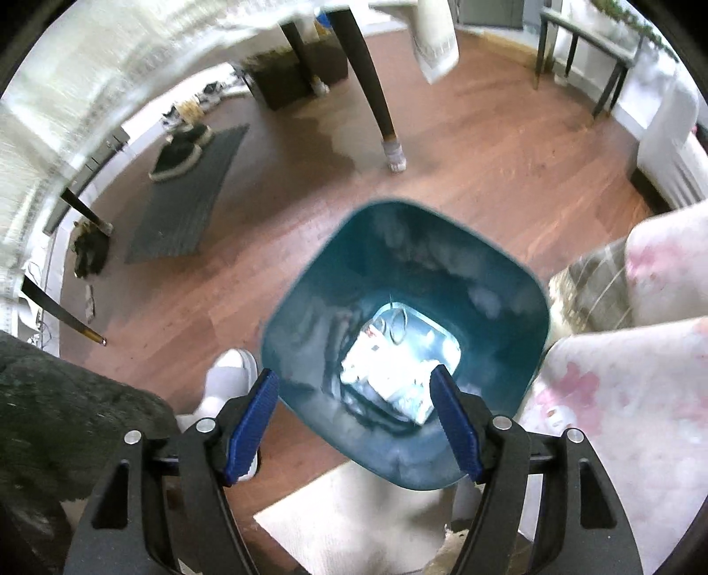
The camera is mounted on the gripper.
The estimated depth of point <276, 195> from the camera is 65.3 cm.
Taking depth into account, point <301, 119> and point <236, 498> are 108.9 cm apart.
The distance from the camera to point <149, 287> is 63.6 cm.
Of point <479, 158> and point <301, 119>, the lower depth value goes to point <479, 158>.
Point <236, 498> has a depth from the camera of 42.3 cm.
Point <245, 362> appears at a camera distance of 49.8 cm.
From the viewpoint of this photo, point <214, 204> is 68.8 cm away.
